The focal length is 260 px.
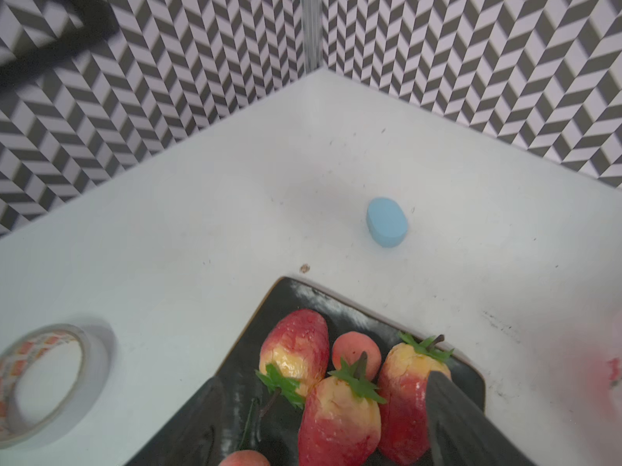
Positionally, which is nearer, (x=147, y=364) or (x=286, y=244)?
(x=147, y=364)

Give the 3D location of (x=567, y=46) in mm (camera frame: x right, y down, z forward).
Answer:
(322, -221, 346)

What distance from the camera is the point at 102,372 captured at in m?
0.228

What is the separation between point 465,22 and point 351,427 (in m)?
0.510

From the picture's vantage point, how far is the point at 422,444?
18.3 centimetres

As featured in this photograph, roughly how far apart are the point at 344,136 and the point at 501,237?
263mm

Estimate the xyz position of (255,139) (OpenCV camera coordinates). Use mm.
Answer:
(-95, -147, 438)

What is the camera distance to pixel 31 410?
0.699 feet

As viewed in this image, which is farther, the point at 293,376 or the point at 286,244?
the point at 286,244

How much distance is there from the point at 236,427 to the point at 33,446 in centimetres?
16.4

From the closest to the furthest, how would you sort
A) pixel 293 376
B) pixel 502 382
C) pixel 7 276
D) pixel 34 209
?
pixel 293 376
pixel 502 382
pixel 7 276
pixel 34 209

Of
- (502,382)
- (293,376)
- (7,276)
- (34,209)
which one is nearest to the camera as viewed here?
(293,376)

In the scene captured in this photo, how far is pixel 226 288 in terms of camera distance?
28.2 cm

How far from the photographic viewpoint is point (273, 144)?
0.431 meters

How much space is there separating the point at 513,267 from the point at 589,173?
0.751 feet

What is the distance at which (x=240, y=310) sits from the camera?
267 mm

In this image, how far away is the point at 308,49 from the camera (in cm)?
61.2

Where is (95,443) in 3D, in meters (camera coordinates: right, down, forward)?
(-0.178, 0.161, 0.204)

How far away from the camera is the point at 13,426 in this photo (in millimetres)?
206

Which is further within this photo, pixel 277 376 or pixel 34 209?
pixel 34 209

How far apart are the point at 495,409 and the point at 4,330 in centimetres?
47.2

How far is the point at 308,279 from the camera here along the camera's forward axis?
11.42 inches

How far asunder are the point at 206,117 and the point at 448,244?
1.564 feet
